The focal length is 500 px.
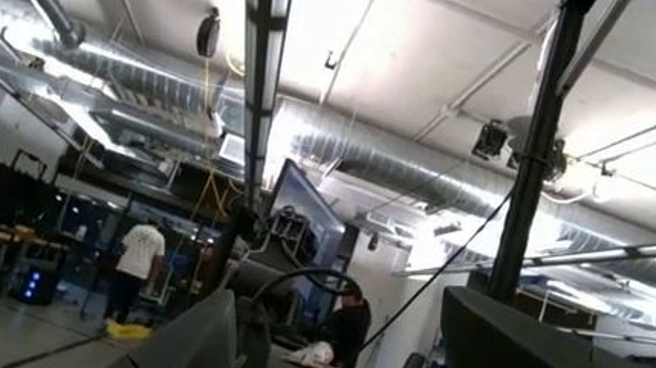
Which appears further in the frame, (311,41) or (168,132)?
(168,132)

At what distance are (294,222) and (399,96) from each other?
10.561ft

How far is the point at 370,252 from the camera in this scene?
5000 mm

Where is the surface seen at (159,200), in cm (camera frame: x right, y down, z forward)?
(-181.1, 18.0, 519.1)

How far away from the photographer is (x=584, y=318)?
522.6cm

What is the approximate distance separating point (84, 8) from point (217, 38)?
1.16 metres

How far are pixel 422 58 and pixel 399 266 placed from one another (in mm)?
2374

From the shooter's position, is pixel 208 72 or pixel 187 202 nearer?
pixel 208 72

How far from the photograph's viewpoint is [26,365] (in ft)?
10.82

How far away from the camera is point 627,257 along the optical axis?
4.07 metres

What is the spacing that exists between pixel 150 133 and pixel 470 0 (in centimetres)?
343.1

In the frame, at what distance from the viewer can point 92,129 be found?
203.75 inches

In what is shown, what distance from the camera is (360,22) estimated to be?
122.46 inches

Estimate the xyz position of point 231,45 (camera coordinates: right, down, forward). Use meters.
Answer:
(-0.742, -1.057, 3.801)

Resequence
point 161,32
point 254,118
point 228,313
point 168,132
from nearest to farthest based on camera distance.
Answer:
1. point 228,313
2. point 254,118
3. point 161,32
4. point 168,132

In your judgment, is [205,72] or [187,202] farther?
[187,202]

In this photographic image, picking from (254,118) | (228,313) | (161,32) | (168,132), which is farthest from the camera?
(168,132)

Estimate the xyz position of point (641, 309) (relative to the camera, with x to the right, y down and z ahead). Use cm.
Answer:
(307.0, 123.9, 500.3)

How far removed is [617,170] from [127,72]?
391.1 centimetres

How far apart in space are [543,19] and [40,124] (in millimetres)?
4669

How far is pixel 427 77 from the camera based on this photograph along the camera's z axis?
3.44 m

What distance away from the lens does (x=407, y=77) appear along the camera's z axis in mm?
3502

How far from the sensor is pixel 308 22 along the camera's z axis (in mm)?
3247
